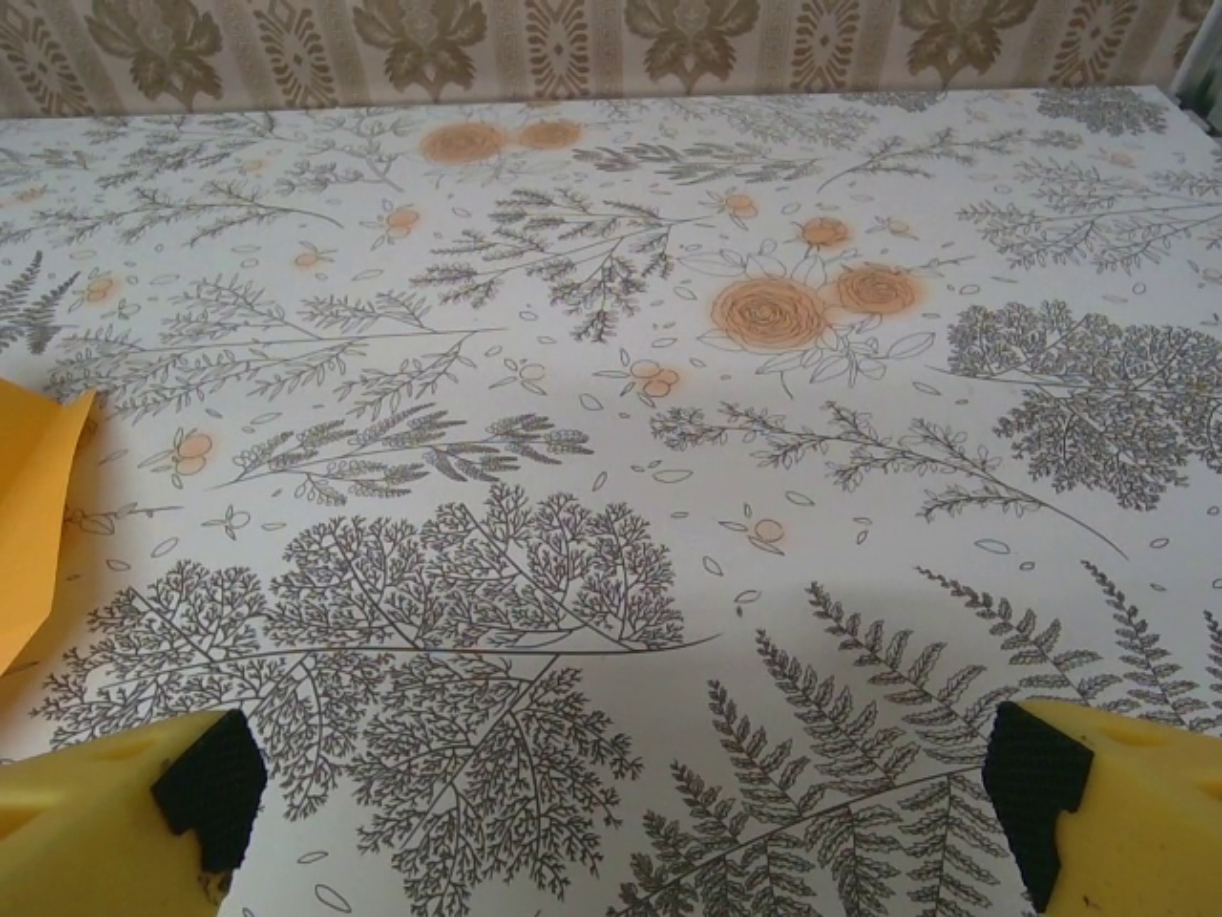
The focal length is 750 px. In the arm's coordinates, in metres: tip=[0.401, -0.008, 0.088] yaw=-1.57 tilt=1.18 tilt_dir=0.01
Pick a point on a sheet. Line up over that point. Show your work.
Sheet: at (617, 478)
Spot straight below the gripper: (637, 886)
Error right in the picture ≈ -0.002 m
Error up in the picture ≈ 0.105 m
Picture right, in the arm's axes = (cos(yaw), sin(yaw)) = (cos(-1.57), sin(-1.57)) = (0.001, -1.000)
Picture up, in the arm's axes = (-sin(yaw), cos(yaw)) = (1.000, 0.001)
Move = error right × picture right + error up × picture up = -0.002 × (0.001, -1.000) + 0.105 × (1.000, 0.001) = (0.105, 0.002) m
New position = tip + move = (0.401, -0.008) + (0.105, 0.002) = (0.506, -0.006) m
Distance to move = √(0.105² + 0.002²) = 0.105 m
Lined up before the move (within 0.02 m)? 0.105 ≥ 0.02, so no
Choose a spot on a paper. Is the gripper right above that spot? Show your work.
Paper: at (41, 428)
Spot straight below the gripper: (637, 886)
Error right in the picture ≈ -0.180 m
Error up in the picture ≈ 0.127 m
Picture right, in the arm's axes = (cos(yaw), sin(yaw)) = (cos(-1.57), sin(-1.57)) = (0.001, -1.000)
Picture up, in the arm's axes = (-sin(yaw), cos(yaw)) = (1.000, 0.001)
Move = error right × picture right + error up × picture up = -0.180 × (0.001, -1.000) + 0.127 × (1.000, 0.001) = (0.127, 0.180) m
New position = tip + move = (0.401, -0.008) + (0.127, 0.180) = (0.528, 0.172) m
Distance to move = √(0.127² + 0.180²) = 0.220 m
Lined up (within 0.02 m)? 0.220 ≥ 0.02, so no
